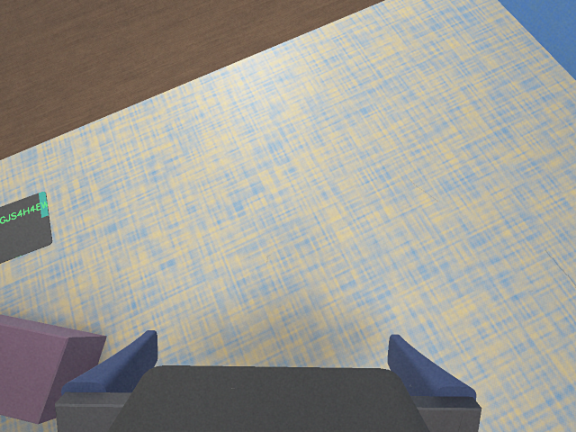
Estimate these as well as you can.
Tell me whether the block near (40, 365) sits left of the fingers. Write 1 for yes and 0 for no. 1
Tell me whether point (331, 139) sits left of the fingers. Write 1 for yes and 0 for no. 0
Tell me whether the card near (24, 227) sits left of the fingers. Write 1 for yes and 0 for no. 1
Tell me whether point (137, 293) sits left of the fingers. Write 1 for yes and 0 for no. 1
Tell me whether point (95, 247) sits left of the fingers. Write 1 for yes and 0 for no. 1
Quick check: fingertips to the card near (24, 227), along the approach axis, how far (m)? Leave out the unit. 0.152
